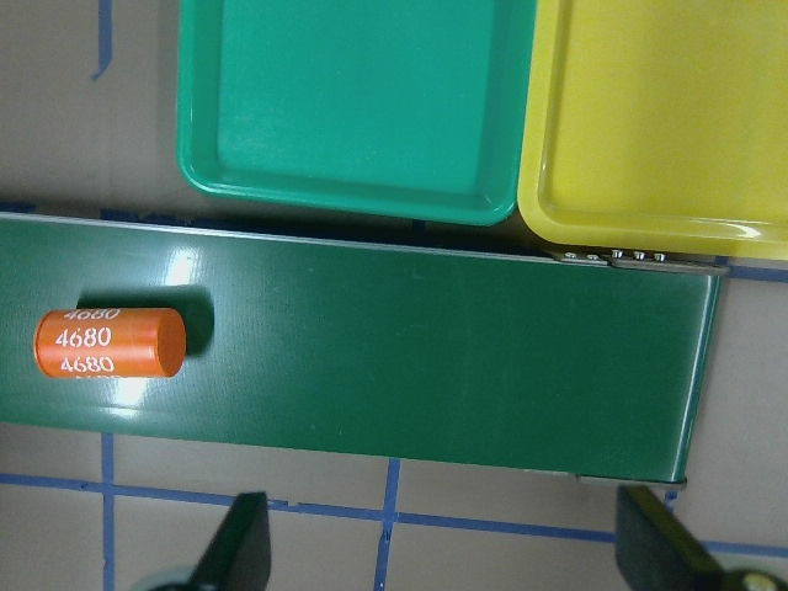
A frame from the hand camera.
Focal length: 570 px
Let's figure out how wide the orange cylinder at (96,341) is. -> 4.3 centimetres
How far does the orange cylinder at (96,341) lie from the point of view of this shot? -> 36.8 centimetres
